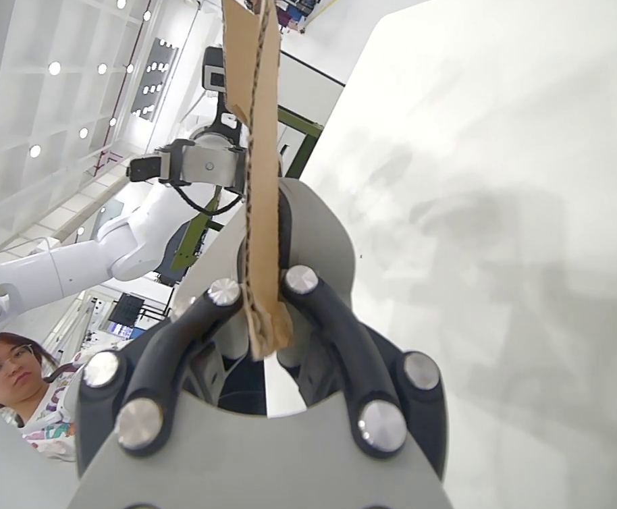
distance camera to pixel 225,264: 9.6 cm.
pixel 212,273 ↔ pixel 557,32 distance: 29.2 cm.
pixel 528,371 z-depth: 19.1 cm.
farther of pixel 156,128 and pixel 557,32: Pixel 156,128.
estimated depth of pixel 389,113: 40.9 cm.
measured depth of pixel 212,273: 9.4 cm.
